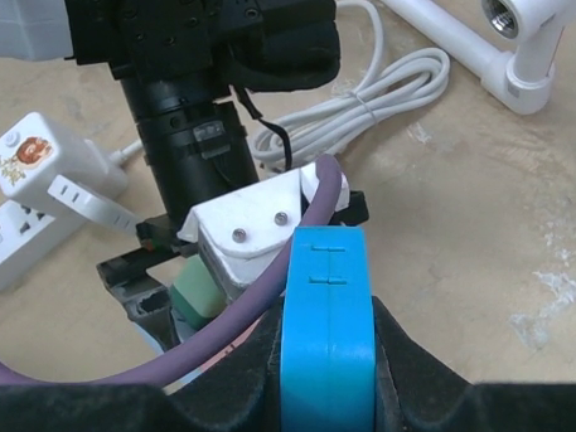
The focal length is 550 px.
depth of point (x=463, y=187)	41.4 cm
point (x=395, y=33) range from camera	47.0 cm
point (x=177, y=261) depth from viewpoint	47.0 cm
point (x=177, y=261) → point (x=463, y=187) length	24.2 cm
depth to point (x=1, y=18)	21.5 cm
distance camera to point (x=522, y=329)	37.2 cm
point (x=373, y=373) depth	9.6 cm
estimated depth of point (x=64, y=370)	47.3 cm
